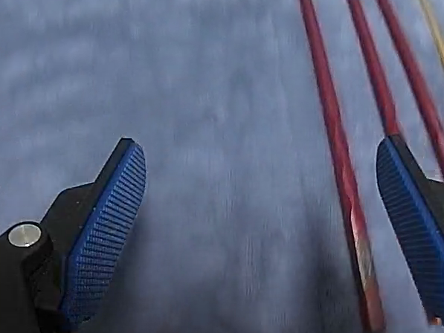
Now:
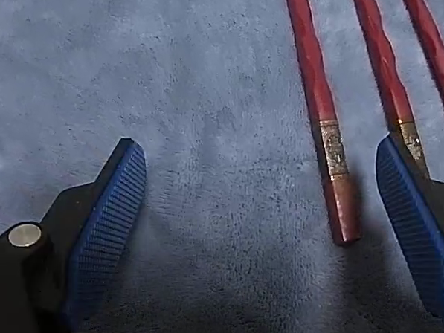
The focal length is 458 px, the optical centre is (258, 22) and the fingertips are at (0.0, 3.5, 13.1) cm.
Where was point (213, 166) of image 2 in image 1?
[268, 277]
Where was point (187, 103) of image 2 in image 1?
[246, 226]
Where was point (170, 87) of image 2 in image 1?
[231, 212]
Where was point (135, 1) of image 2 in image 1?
[197, 134]
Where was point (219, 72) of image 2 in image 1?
[272, 199]
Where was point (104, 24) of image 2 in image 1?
[170, 155]
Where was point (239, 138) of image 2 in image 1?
[288, 252]
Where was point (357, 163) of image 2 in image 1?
[383, 270]
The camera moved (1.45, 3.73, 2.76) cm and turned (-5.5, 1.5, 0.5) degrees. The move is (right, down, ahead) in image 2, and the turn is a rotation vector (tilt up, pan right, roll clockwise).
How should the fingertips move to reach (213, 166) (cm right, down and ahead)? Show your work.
Same point in image 1: (268, 277)
Lens distortion: too large to triangulate
Depth by eye ~ 13.6 cm
Right of the camera = (x - centre x) * depth / focal length = (213 - 258) * 13.6 / 458 = -1.3 cm
Down from the camera = (y - centre y) * depth / focal length = (166 - 22) * 13.6 / 458 = 4.3 cm
Offset = (right, down, depth) - fingertips = (-1.3, 4.3, 13.6) - (0.0, 3.5, 13.1) = (-1.3, 0.8, 0.5) cm
Between the fingers? maybe
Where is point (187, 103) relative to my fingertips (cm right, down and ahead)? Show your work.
Same point in image 1: (246, 226)
Lens distortion: too large to triangulate
Depth by eye ~ 14.7 cm
Right of the camera = (x - centre x) * depth / focal length = (187 - 258) * 14.7 / 458 = -2.3 cm
Down from the camera = (y - centre y) * depth / focal length = (103 - 22) * 14.7 / 458 = 2.6 cm
Offset = (right, down, depth) - fingertips = (-2.3, 2.6, 14.7) - (0.0, 3.5, 13.1) = (-2.3, -0.9, 1.6) cm
Between the fingers? no
